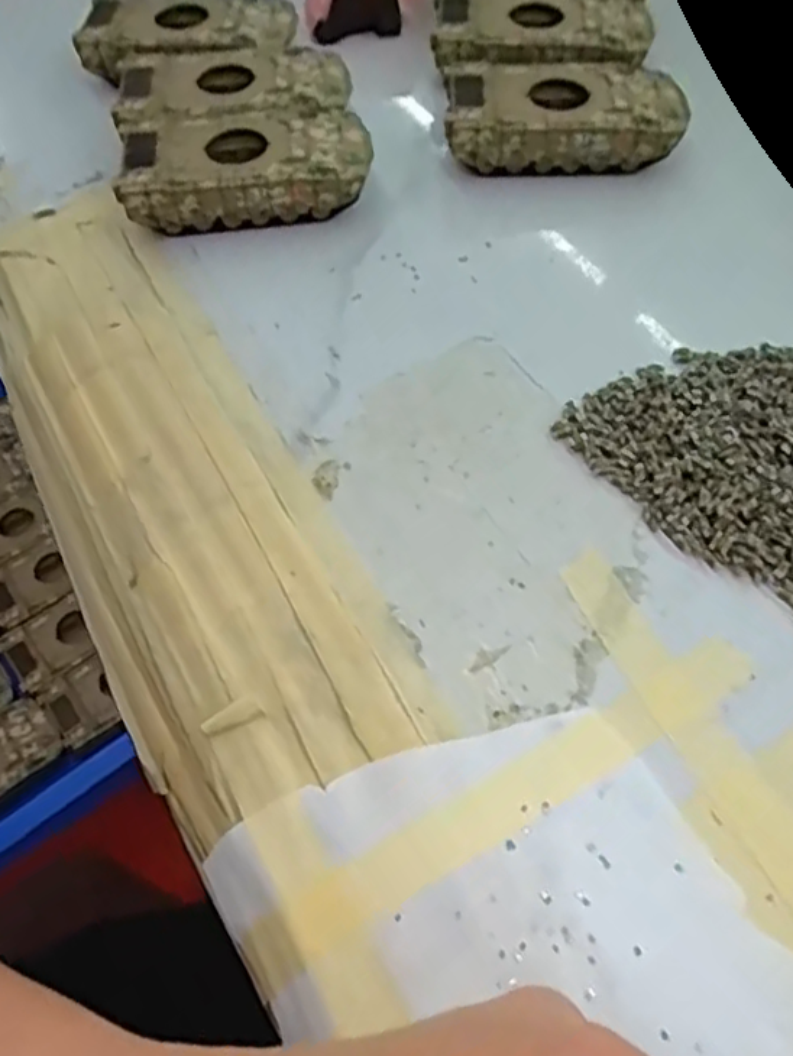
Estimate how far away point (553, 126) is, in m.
0.334
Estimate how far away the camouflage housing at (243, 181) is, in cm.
33.4
